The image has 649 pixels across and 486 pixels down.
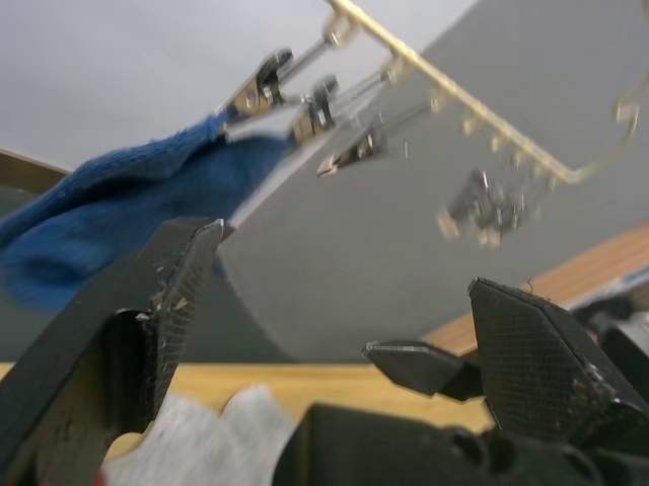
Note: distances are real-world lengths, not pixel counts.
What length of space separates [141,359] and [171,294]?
1.1 centimetres

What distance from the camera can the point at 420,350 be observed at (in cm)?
19.8

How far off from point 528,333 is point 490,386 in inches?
0.63

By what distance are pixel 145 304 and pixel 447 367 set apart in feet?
0.567

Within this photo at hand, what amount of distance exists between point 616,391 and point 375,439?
43mm

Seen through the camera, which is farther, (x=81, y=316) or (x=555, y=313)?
(x=555, y=313)

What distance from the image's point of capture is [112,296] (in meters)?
0.063

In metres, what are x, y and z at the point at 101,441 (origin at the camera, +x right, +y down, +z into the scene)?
(-0.036, 0.032, 0.065)

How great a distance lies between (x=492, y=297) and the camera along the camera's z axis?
0.099m

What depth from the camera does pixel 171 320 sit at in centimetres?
6.6

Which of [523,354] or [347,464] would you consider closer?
[347,464]

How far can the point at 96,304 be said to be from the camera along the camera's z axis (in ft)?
0.202

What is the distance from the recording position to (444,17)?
77.5cm

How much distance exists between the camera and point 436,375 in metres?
0.202

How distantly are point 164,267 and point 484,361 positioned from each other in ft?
0.240

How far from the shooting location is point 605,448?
0.214 ft

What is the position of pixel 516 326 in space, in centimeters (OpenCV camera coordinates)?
(4.1, 1.8, 8.6)

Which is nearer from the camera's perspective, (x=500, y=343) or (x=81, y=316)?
(x=81, y=316)

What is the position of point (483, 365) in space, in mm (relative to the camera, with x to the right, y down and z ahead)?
(37, 29, 93)

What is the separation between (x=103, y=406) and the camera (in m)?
0.063
